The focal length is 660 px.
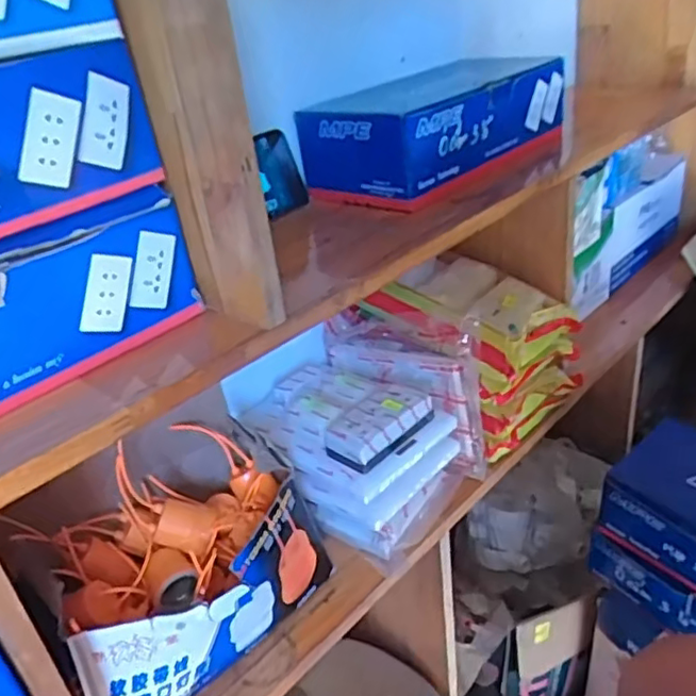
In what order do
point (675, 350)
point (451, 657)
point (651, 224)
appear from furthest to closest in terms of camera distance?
1. point (675, 350)
2. point (651, 224)
3. point (451, 657)

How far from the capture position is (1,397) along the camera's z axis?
372 mm

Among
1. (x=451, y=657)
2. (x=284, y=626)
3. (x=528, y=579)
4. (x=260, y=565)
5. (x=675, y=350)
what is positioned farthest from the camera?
(x=675, y=350)

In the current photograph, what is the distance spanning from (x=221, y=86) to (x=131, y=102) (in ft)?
0.227

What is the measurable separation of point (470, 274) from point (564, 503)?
0.437m

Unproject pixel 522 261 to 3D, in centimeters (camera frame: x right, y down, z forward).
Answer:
(20.8, -10.3, 78.8)

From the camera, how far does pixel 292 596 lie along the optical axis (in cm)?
57.6

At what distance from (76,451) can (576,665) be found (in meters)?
0.807

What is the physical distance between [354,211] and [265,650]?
406 mm

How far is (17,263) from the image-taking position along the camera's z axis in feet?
1.148

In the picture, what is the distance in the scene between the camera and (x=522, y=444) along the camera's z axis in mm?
761

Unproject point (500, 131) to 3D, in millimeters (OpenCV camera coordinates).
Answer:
(157, -222, 678)

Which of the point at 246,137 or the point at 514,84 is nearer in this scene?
the point at 246,137

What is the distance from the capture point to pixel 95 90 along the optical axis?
36.6 centimetres

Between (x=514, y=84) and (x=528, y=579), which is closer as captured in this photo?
(x=514, y=84)

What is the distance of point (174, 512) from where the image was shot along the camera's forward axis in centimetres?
56.3

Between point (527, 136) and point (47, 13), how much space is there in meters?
0.532

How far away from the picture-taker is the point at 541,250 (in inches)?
30.63

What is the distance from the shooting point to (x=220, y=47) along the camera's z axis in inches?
14.08

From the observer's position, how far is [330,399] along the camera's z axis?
0.652m

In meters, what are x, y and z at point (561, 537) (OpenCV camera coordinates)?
(0.306, 0.272, 0.946)

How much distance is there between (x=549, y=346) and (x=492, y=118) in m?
0.258

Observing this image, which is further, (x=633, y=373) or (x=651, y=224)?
(x=651, y=224)
